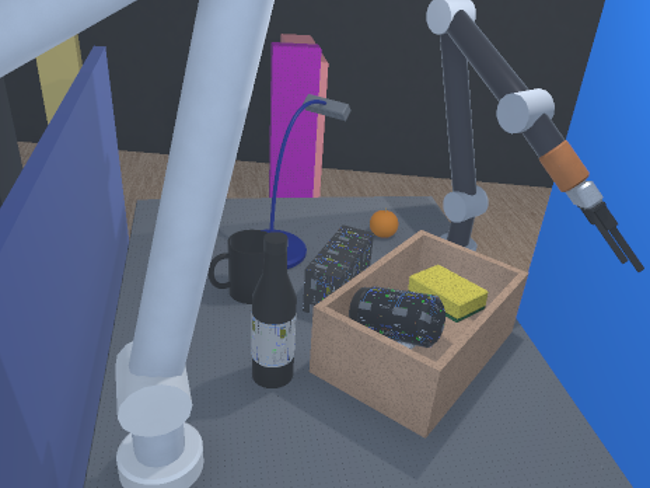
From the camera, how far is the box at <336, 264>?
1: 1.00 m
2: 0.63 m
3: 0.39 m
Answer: 1
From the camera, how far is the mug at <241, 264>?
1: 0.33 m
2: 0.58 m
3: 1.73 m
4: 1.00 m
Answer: 4
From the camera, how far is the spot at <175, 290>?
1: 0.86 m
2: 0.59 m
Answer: 2
